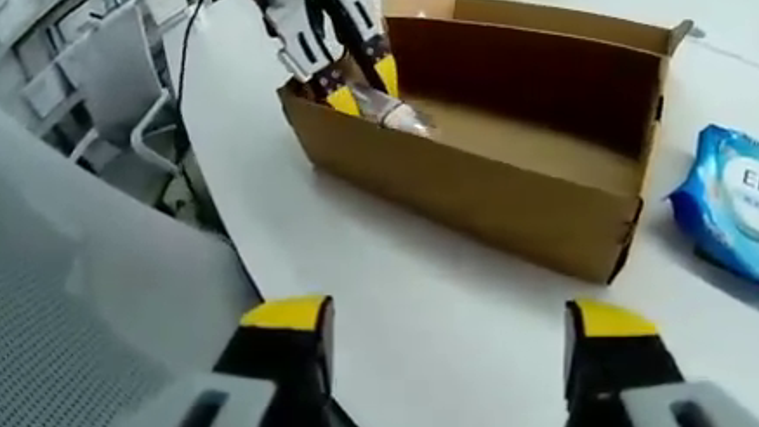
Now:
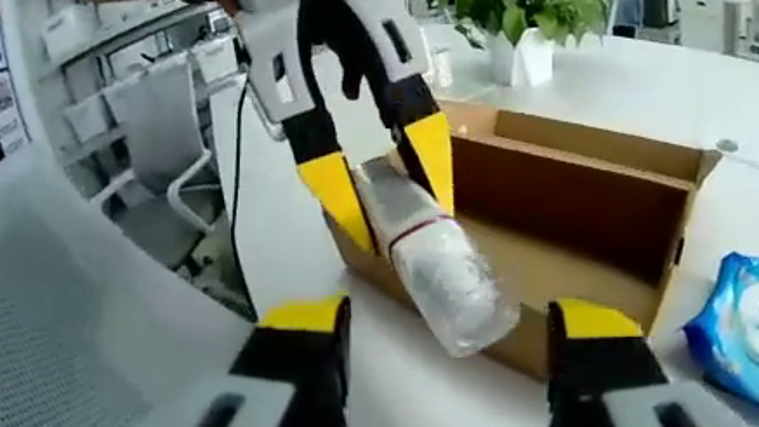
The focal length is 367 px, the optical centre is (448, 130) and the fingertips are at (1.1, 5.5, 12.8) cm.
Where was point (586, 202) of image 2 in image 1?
[556, 73]
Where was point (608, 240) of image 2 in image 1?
[582, 113]
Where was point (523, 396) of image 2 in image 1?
[506, 275]
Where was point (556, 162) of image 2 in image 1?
[520, 34]
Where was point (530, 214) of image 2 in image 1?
[499, 92]
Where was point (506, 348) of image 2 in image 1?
[486, 228]
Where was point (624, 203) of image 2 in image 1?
[596, 72]
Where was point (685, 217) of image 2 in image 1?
[660, 82]
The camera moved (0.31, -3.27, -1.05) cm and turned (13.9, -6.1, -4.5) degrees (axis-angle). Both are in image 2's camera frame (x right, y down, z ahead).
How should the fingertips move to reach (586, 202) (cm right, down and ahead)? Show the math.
Match in image 1: (556, 73)
Lens distortion: too large to triangulate
Depth by eye ≈ 31.0 cm
Right of the camera ≈ 12.4 cm
Down from the camera ≈ 6.5 cm
From the fingertips = (right, down, depth) - fingertips = (12.4, 6.5, 31.0) - (1.1, 5.5, 12.8) = (11.3, 1.0, 18.2) cm
Would the fingertips close on that exact spot? no
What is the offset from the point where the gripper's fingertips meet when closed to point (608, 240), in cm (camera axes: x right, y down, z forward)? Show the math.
Match in image 1: (582, 113)
Lens distortion: too large to triangulate
Depth by eye ≈ 30.5 cm
Right of the camera ≈ 14.7 cm
Down from the camera ≈ 10.1 cm
From the fingertips = (right, down, depth) - fingertips = (14.7, 10.1, 30.5) - (1.1, 5.5, 12.8) = (13.6, 4.6, 17.7) cm
Would the fingertips close on that exact spot? no
